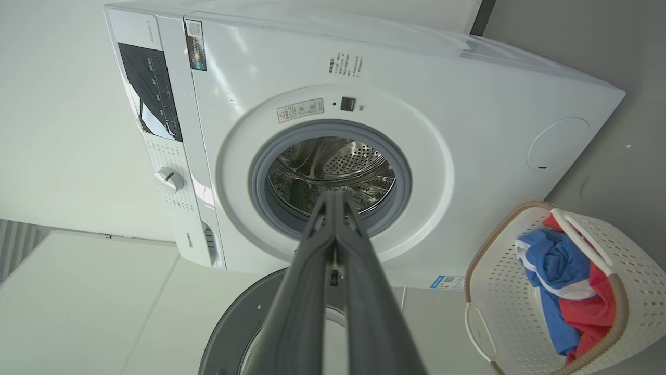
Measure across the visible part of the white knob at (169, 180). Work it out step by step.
Physical size ≈ 5.3 cm
Opposite edges: (159, 169), (178, 190)
Apparent size = √((178 − 159)² + (190 − 169)²) = 28 px
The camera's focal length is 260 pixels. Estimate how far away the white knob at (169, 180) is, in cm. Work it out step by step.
Distance = focal length × physical size / apparent size = 260 × 5.3 / 28 = 49.2 cm
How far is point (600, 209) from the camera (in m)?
0.442
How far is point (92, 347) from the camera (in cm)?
92.8
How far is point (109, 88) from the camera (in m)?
0.881
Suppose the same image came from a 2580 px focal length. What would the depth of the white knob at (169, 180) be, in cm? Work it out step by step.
Distance = focal length × physical size / apparent size = 2580 × 5.3 / 28 = 488.4 cm
